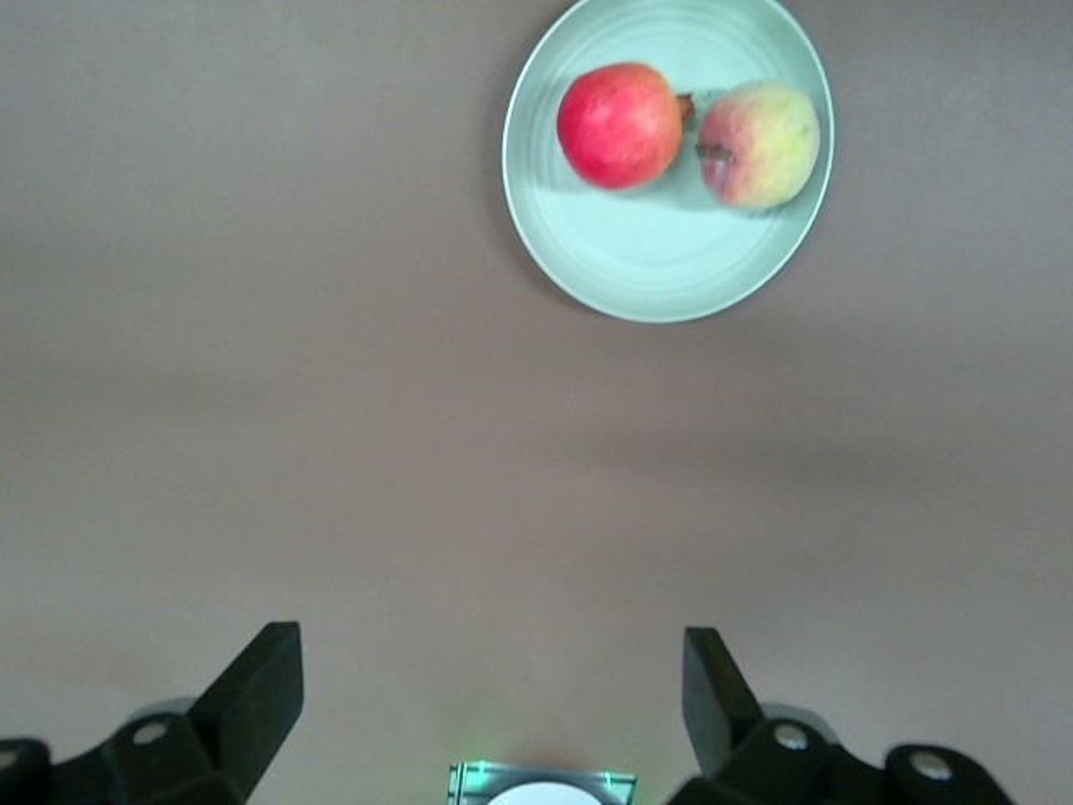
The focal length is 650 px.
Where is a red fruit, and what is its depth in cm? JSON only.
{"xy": [621, 113], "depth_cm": 38.5}
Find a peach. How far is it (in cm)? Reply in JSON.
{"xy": [758, 138], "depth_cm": 39.0}
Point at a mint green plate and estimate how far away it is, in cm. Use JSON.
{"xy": [649, 252], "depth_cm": 48.0}
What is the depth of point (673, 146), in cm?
40.4
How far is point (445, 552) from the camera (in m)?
0.576
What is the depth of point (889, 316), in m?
0.501
